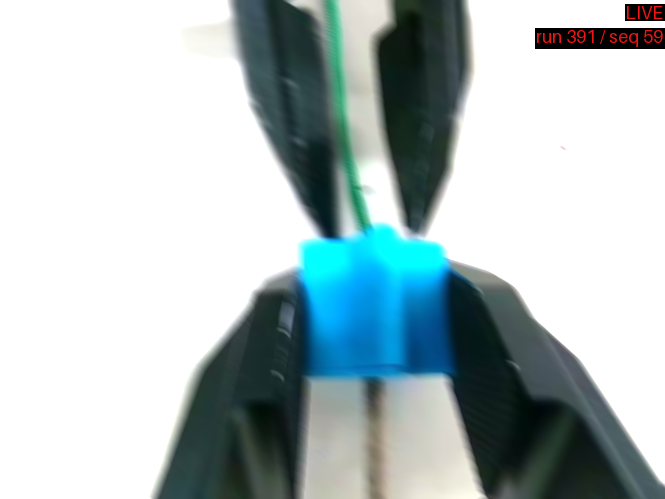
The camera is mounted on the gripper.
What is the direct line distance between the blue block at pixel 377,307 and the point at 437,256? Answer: about 1.8 cm
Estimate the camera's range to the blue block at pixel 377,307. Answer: about 7.9 cm
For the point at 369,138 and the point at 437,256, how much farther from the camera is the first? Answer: about 2.9 cm
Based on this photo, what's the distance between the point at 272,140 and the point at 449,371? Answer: about 6.0 cm
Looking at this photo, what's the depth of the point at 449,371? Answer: about 8.0 cm
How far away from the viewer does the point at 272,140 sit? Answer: about 8.8 cm
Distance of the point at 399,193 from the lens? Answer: about 10.4 cm
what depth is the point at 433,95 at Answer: about 8.8 cm
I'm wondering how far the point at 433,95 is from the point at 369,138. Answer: about 3.0 cm
